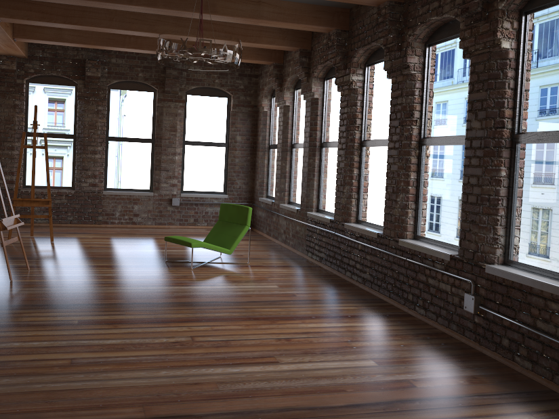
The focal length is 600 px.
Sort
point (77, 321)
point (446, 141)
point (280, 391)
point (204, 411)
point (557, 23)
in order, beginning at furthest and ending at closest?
point (446, 141) → point (77, 321) → point (557, 23) → point (280, 391) → point (204, 411)

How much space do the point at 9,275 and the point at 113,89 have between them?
5.95 metres

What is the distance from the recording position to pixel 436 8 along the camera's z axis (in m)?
5.52

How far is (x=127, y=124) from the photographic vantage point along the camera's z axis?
11.7 meters

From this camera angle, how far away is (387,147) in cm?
687

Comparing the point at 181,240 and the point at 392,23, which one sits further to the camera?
the point at 181,240

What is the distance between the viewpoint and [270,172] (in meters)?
11.7

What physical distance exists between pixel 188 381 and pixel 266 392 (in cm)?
51

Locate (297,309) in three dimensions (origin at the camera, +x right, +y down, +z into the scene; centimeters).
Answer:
(17, 97, 589)

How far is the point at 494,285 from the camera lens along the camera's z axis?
469cm

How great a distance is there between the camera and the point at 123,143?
11.7 metres

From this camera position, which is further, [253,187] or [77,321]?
[253,187]

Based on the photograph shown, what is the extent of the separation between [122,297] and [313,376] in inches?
104

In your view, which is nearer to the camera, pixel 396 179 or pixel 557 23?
pixel 557 23

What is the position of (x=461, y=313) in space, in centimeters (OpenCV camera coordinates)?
(154, 87, 511)

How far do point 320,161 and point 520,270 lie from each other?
15.3 ft

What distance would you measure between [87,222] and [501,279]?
28.6 ft

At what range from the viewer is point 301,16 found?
7316 mm

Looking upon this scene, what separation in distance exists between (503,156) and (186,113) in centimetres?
825

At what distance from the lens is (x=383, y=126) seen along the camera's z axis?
704 centimetres

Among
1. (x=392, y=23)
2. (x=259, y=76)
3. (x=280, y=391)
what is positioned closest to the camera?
(x=280, y=391)

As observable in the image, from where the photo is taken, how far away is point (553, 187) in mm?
4324

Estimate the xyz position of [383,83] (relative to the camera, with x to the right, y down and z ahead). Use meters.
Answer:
(1.23, -1.49, 7.04)
